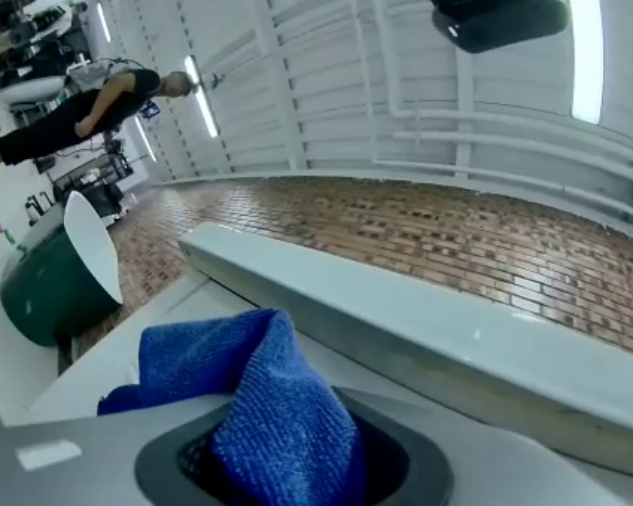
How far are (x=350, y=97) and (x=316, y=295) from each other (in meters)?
2.37

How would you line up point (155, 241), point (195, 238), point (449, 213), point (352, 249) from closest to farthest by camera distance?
point (195, 238) → point (352, 249) → point (449, 213) → point (155, 241)

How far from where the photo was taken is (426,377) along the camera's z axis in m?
0.11

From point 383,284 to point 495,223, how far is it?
4.314 ft

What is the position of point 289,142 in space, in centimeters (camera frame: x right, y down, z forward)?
(-29.9, -131.5, 254.4)

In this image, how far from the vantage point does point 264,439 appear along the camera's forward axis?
0.05 metres

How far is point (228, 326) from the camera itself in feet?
0.34

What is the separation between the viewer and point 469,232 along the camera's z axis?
3.381 ft

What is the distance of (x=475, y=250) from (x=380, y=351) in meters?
1.04

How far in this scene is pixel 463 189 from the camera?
1.47 m

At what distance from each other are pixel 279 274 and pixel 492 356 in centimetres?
13.8

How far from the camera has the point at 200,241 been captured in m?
0.24

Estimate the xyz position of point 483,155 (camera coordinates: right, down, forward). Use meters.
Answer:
(1.281, -0.772, 1.495)

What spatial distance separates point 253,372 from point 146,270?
5.620 feet

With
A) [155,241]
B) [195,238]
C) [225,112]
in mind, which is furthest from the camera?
[225,112]

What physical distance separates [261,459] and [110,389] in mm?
202

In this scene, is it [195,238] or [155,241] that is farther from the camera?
[155,241]

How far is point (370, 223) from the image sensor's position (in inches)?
49.27

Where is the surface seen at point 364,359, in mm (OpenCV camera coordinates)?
(32, 68, 134)

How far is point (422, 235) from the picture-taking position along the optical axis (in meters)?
1.07

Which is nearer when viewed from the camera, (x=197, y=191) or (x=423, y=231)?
(x=423, y=231)

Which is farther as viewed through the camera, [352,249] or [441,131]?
[441,131]

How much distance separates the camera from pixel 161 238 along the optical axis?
1.76 meters
